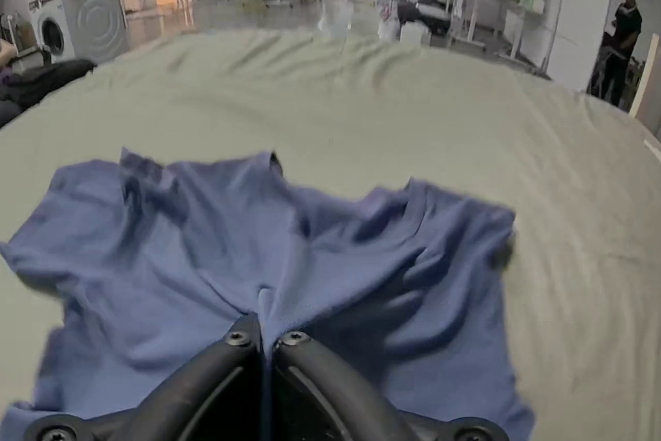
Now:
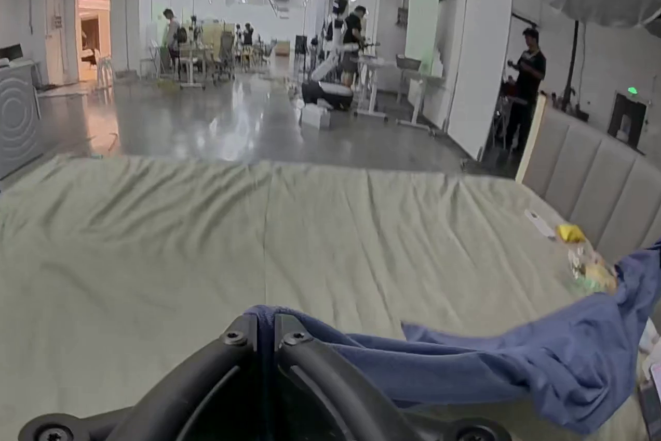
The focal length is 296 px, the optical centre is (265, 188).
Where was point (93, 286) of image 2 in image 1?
[255, 116]
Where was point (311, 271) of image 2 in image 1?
[502, 127]
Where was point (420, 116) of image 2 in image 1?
[518, 52]
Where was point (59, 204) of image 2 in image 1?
[183, 61]
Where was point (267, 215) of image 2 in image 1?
[434, 77]
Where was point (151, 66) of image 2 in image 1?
out of view
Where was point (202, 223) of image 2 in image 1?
[369, 74]
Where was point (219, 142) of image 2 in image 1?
hidden
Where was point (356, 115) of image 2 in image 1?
[454, 42]
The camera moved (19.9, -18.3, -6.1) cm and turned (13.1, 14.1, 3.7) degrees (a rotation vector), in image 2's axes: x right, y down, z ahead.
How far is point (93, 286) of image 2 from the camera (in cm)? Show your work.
In image 1: (255, 116)
Lens distortion: too large to triangulate
Estimated depth ≈ 47.0 cm
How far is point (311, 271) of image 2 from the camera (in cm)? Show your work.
In image 1: (502, 127)
Lens distortion: too large to triangulate
Estimated depth ≈ 55.1 cm
